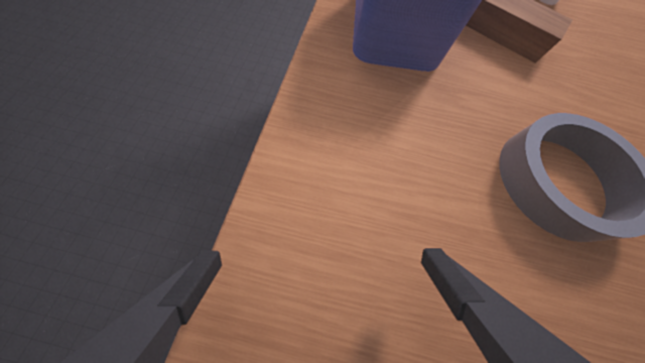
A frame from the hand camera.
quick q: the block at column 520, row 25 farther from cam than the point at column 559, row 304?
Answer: yes
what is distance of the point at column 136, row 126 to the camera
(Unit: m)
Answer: 0.847 m
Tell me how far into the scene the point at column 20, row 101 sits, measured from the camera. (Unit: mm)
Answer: 849 mm
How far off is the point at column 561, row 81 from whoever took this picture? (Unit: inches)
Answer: 9.0 in
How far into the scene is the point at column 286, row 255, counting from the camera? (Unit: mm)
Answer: 147 mm
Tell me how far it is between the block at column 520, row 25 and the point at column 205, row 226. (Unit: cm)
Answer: 82.3 cm
